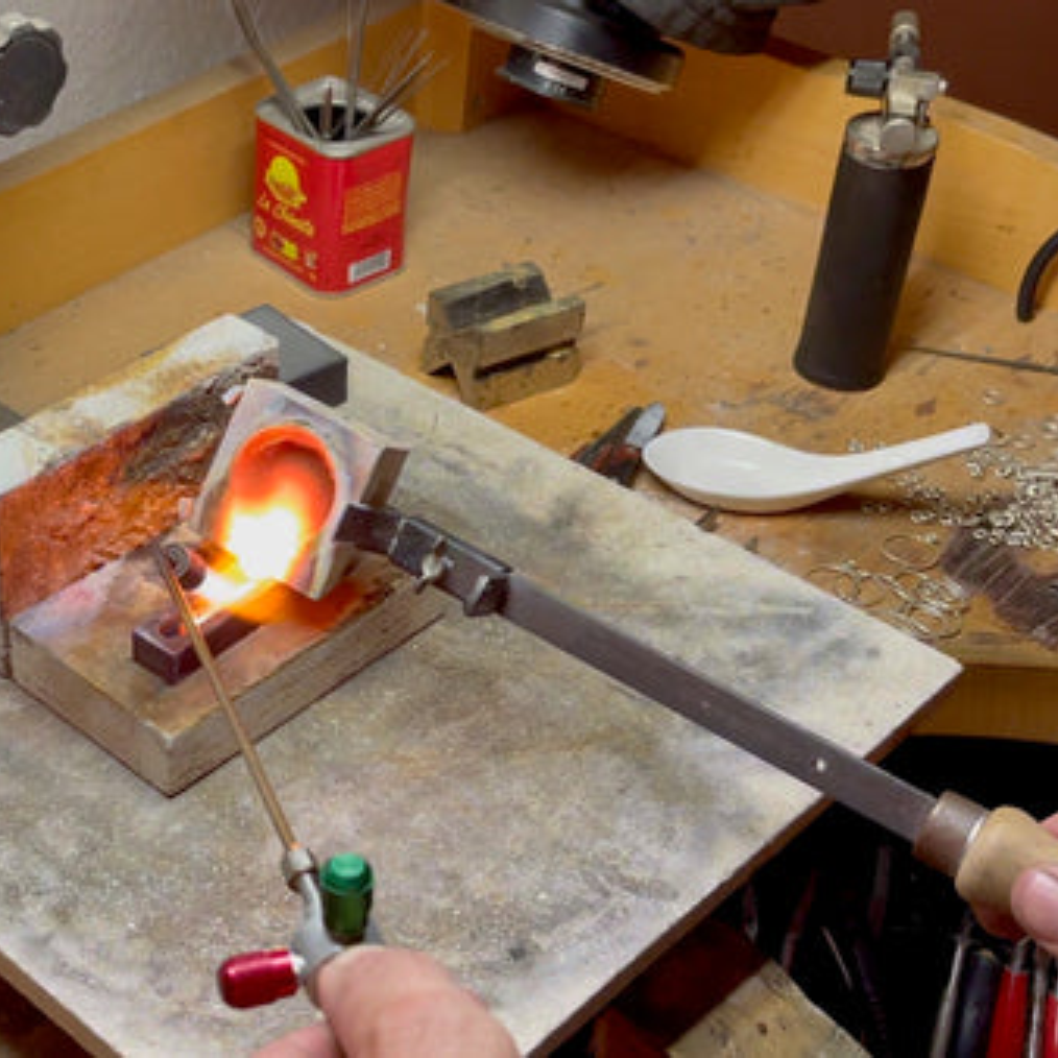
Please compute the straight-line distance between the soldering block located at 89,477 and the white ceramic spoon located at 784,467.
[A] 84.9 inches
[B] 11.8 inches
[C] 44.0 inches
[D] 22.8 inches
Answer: [B] 11.8 inches
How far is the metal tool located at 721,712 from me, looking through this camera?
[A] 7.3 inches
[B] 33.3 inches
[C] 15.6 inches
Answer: [B] 33.3 inches
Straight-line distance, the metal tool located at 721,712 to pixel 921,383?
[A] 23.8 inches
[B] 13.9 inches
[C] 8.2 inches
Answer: [B] 13.9 inches
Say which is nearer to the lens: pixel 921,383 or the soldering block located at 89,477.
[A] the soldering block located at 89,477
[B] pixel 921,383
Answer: [A] the soldering block located at 89,477
